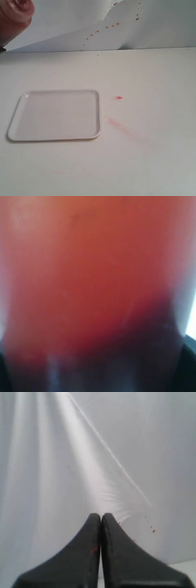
**Which is closest to the camera between pixel (193, 313) and pixel (180, 386)?**
Pretty sure it's pixel (180, 386).

**What distance is pixel (189, 348) from the camera at?**
The depth is 88mm.

**Depth to pixel (194, 333), please.**
I'd estimate 363mm.

**What is the depth value of pixel (193, 343)?**
That's 93mm.

